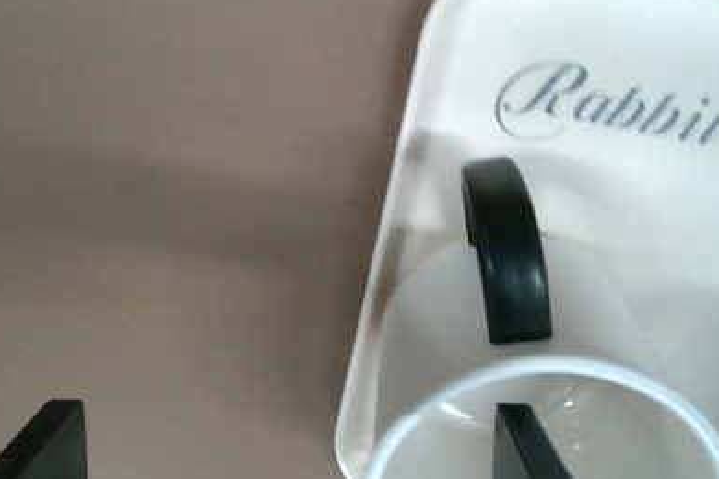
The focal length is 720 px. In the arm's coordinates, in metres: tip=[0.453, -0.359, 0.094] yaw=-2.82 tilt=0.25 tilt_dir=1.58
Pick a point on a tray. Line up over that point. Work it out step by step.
Tray: pixel (707, 129)
Spot straight below the gripper: (326, 257)
Gap right in the image ≈ 0.125 m
Gap up in the image ≈ 0.049 m
Image right, in the arm's axes = (cos(yaw), sin(yaw)) = (cos(-2.82), sin(-2.82)) = (-0.949, -0.316)
Image up, in the arm's axes = (-sin(yaw), cos(yaw)) = (0.316, -0.949)
Move = gap right × image right + gap up × image up = 0.125 × (-0.949, -0.316) + 0.049 × (0.316, -0.949) = (-0.103, -0.086) m
Target = tip + move = (0.453, -0.359) + (-0.103, -0.086) = (0.350, -0.445) m
Length of the move = √((-0.103)² + (-0.086)²) = 0.134 m
Lined up to begin with (within 0.02 m)? 0.134 ≥ 0.02, so no
